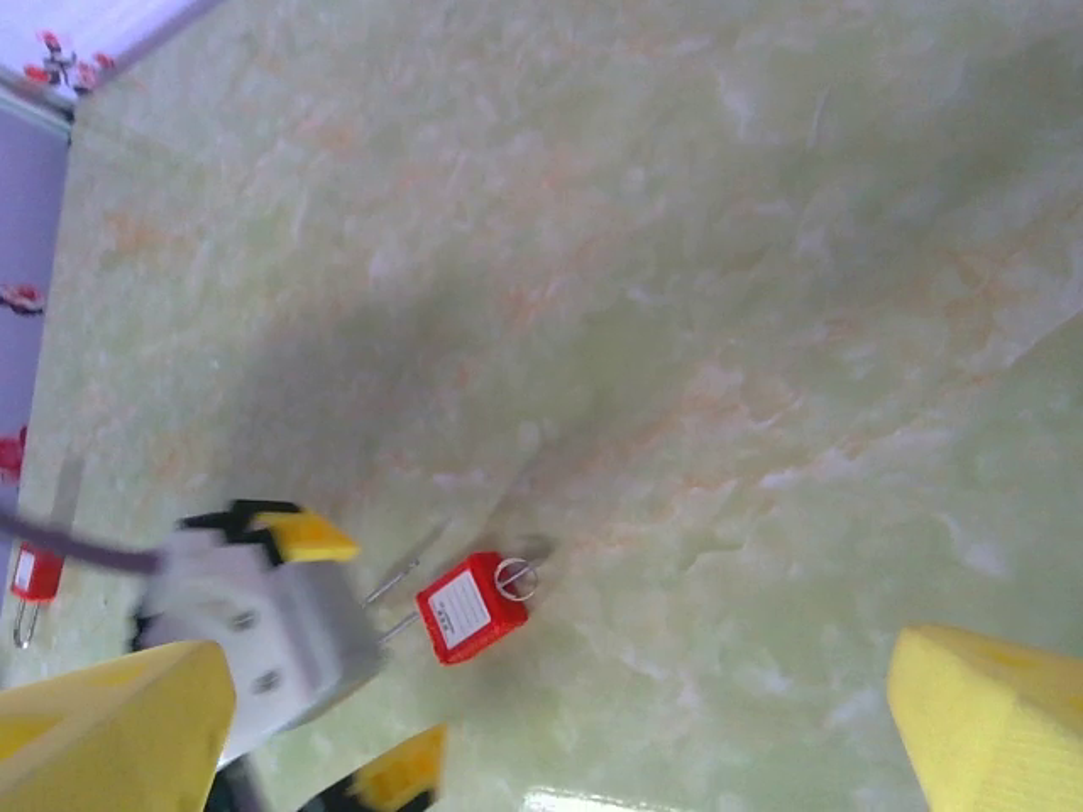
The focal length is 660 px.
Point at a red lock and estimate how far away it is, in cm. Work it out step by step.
Location: (471, 608)
Endpoints: (429, 633), (531, 566)
Size in pixels = √((531 − 429)² + (633 − 566)²) = 122 px
Real size ≈ 5.7 cm
Depth = focal length × real size / size in pixels = 660 × 5.7 / 122 = 30.8 cm
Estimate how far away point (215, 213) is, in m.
0.531
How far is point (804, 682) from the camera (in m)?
0.253
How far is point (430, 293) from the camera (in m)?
0.391
